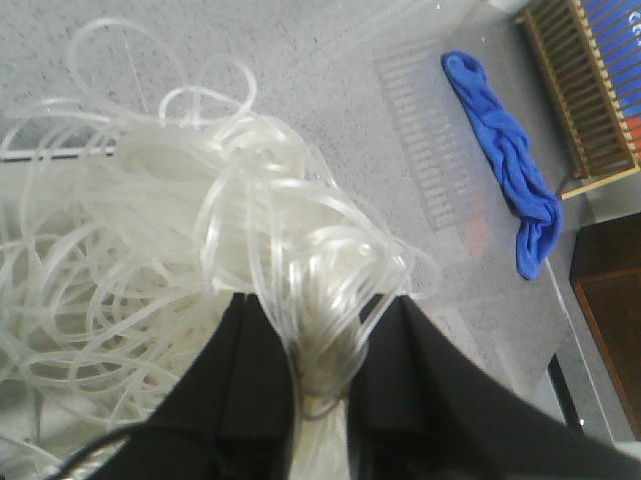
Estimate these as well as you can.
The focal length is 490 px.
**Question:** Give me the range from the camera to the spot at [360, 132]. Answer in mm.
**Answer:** 454 mm

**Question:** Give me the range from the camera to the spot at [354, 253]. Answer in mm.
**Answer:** 114 mm

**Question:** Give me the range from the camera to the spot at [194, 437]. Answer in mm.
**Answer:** 68 mm

